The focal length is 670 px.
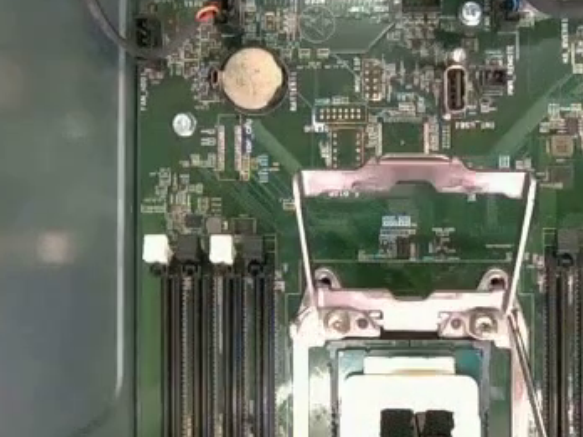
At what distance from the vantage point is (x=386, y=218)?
0.214 m

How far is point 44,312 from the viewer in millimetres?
179

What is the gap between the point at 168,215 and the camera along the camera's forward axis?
0.743 ft

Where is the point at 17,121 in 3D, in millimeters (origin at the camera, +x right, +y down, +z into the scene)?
(-64, -23, 163)

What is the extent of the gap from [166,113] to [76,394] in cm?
9.1

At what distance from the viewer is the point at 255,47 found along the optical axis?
0.702 ft

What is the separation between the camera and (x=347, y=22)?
21.5 centimetres

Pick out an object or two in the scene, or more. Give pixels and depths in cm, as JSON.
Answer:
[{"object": "cpu cover", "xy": [417, 176], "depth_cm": 16.4}, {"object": "lever", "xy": [530, 394], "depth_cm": 20.7}]

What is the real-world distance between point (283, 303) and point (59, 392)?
70mm

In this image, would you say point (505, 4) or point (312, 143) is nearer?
point (505, 4)

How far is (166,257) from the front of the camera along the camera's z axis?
0.211 meters

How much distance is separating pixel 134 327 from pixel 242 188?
0.189 feet

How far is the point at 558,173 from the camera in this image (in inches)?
8.06

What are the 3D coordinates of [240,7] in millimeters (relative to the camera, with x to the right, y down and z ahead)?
(-17, -70, 220)

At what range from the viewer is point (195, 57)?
0.223 meters

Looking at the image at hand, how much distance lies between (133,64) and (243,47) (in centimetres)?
3.9

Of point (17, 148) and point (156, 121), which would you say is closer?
point (17, 148)

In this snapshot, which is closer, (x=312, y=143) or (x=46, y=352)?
(x=46, y=352)
